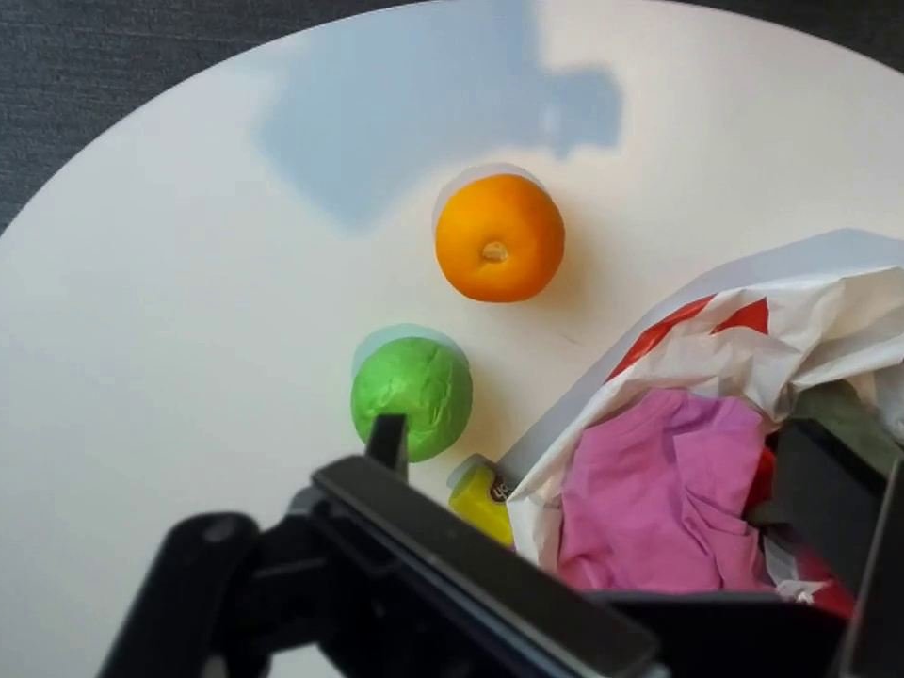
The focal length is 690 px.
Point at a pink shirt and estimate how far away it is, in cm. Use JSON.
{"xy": [660, 481], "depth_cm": 44.4}
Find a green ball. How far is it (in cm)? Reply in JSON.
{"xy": [415, 392], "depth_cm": 41.4}
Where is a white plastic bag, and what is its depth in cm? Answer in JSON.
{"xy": [847, 330], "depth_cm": 40.4}
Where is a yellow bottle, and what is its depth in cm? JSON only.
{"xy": [477, 498], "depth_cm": 48.2}
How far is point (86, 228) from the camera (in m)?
0.458
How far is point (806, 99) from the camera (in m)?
0.396
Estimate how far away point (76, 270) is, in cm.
47.1
